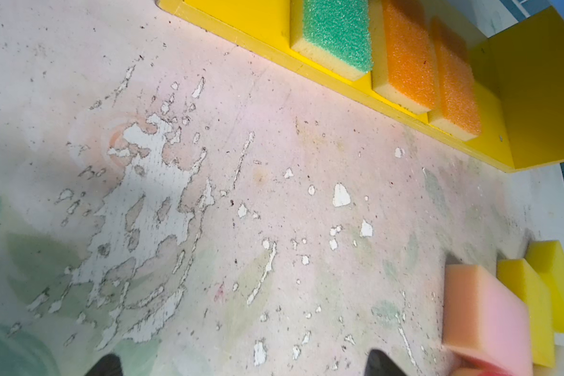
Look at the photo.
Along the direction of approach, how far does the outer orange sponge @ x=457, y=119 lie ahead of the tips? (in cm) 25.2
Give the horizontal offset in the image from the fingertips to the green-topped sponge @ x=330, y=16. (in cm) 6.9 to the right
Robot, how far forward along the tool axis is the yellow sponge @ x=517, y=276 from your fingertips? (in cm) 20.4
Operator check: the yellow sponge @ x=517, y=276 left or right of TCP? right
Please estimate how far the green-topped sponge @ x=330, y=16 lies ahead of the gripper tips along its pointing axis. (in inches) 7.9
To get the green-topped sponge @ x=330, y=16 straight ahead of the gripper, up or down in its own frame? up
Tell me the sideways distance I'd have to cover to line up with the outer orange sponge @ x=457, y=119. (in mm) 223 to the right
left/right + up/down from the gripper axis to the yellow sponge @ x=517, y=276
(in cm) 30.5 to the right, 15.5 down
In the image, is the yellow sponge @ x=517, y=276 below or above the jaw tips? above
